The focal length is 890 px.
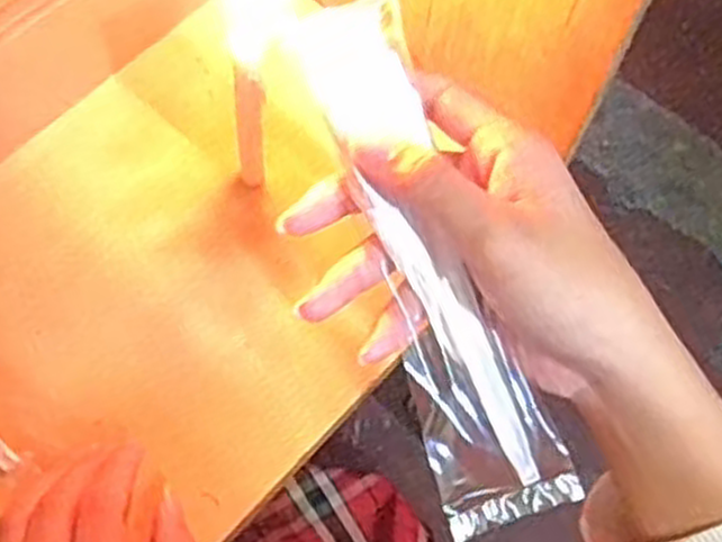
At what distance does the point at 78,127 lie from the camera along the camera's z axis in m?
0.469

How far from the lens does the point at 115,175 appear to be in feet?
1.502

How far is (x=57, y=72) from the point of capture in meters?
0.452

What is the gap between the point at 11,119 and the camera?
0.448 meters

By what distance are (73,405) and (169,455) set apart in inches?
1.96

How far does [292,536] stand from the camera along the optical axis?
0.487m

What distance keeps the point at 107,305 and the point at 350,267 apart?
163mm

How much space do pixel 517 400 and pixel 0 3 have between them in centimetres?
29.0

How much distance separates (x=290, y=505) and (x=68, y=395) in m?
0.150

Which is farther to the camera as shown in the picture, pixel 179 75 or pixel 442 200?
pixel 179 75

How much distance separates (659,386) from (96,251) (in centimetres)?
27.3

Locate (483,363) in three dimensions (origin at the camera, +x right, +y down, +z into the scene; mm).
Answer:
(43, 33, 319)

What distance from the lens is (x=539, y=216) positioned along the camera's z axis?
0.290 m

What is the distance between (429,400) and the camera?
0.319m

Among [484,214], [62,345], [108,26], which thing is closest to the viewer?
[484,214]

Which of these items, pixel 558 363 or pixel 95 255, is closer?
pixel 558 363

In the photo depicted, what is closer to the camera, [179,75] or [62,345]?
[62,345]

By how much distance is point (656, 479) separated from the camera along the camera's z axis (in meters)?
0.317

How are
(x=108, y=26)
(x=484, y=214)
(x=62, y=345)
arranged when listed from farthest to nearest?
(x=108, y=26) > (x=62, y=345) > (x=484, y=214)

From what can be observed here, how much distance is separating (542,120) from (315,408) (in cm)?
18.1

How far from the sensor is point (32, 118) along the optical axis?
458 millimetres

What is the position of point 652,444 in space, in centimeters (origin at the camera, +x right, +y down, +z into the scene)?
(9.9, 5.9, 30.8)

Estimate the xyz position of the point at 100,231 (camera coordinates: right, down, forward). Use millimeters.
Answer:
(-131, -20, 443)
